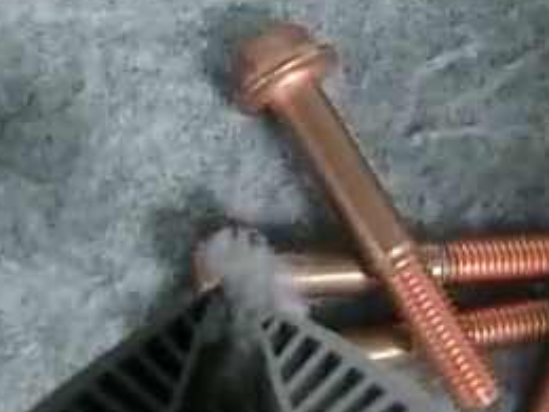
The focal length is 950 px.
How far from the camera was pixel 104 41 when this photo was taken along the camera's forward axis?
174mm

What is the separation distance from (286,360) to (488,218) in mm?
78

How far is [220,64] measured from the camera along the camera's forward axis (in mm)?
176

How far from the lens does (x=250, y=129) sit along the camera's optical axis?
17.6 centimetres

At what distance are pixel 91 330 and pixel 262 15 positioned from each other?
0.066 meters

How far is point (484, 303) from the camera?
0.588ft

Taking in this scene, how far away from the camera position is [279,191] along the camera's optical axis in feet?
0.579

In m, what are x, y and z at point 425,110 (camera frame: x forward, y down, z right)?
(0.180, -0.018, 0.029)

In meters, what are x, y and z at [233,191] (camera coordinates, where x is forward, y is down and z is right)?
(0.176, -0.003, -0.008)

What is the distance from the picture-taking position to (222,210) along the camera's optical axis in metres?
0.176

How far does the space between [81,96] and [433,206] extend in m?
0.068

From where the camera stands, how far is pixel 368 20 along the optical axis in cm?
17.9

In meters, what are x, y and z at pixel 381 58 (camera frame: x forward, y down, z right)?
(0.179, -0.028, 0.020)

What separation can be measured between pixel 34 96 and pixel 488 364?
97mm

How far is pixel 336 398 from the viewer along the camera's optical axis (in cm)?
10.8

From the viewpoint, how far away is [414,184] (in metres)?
0.179
